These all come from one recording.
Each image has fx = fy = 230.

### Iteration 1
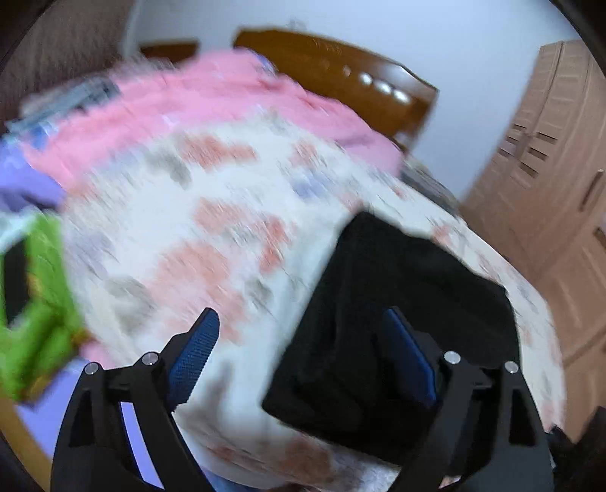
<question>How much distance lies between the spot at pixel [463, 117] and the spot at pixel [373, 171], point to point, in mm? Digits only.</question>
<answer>1444</answer>
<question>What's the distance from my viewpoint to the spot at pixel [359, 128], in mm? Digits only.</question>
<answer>1136</answer>
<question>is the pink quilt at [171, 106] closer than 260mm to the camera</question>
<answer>no</answer>

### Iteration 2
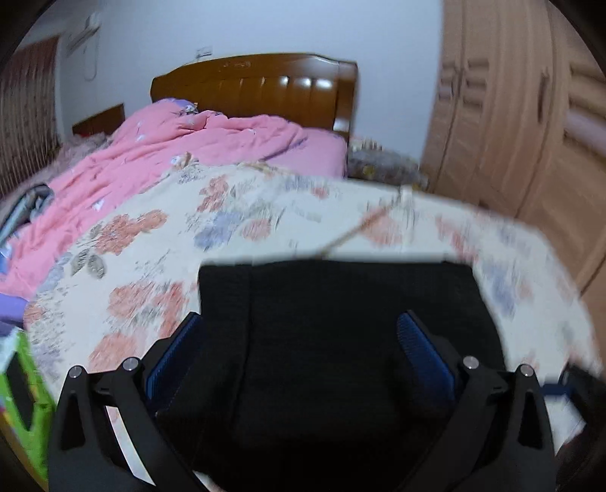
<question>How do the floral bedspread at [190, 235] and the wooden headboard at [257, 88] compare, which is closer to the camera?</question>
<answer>floral bedspread</answer>
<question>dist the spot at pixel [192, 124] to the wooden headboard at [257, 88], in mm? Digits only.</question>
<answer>580</answer>
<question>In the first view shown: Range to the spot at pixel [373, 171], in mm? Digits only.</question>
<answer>516</answer>
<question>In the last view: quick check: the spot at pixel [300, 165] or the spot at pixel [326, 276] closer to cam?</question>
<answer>spot at pixel [326, 276]</answer>
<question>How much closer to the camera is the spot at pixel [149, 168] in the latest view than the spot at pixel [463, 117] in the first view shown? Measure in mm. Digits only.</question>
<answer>546</answer>
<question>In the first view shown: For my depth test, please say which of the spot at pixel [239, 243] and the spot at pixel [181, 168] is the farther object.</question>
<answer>spot at pixel [181, 168]</answer>
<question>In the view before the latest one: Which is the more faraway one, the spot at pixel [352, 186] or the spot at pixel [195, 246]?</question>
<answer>spot at pixel [352, 186]</answer>
